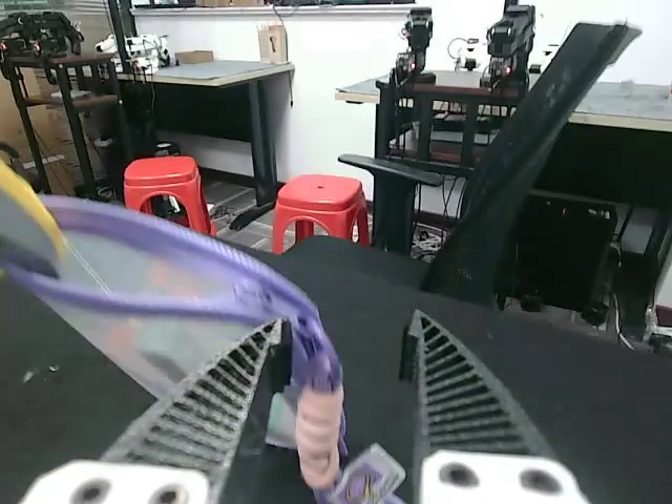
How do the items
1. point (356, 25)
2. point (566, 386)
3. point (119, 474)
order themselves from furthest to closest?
point (356, 25) > point (566, 386) > point (119, 474)

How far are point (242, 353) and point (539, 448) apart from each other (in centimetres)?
6.3

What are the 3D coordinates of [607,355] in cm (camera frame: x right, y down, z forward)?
(21.8, 8.7, 37.6)

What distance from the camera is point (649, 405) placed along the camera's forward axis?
1.084ft

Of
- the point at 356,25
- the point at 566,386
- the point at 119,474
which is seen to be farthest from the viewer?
the point at 356,25

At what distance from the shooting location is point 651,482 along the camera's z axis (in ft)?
0.91

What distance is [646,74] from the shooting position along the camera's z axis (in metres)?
1.43

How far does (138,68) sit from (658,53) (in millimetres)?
2031

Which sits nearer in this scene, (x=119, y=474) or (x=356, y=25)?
(x=119, y=474)

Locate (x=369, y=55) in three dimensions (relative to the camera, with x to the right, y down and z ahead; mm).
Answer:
(160, -778, 1956)

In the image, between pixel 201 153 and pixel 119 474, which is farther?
pixel 201 153

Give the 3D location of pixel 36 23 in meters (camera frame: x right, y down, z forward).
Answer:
(-1.172, -0.885, 1.899)

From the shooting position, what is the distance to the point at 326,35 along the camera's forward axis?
2020mm

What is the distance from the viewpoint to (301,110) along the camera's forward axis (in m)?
2.25

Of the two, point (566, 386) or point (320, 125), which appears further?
point (320, 125)

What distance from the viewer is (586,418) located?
323 millimetres

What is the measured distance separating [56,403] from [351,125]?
1.94 meters

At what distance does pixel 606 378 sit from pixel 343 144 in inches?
76.38

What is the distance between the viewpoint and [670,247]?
57.38 inches

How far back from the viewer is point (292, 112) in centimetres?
227.5

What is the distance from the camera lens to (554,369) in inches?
14.42

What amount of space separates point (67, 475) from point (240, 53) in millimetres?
2441

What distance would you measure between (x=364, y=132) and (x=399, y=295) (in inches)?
69.27
